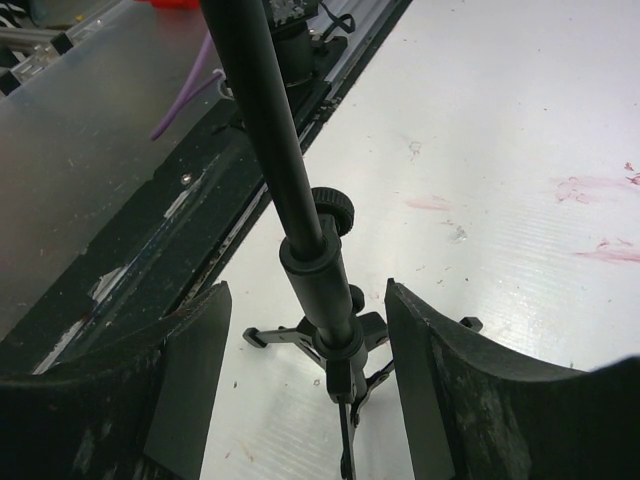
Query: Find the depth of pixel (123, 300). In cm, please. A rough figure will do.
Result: Close to 33 cm.
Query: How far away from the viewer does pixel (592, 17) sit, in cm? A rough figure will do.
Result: Close to 45 cm.
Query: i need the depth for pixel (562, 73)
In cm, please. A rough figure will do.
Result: Roughly 40 cm.
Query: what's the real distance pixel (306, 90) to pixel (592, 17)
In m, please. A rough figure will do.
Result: My estimate is 0.35 m.
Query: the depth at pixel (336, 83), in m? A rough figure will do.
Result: Roughly 0.47 m.
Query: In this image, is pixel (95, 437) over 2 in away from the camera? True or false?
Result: true
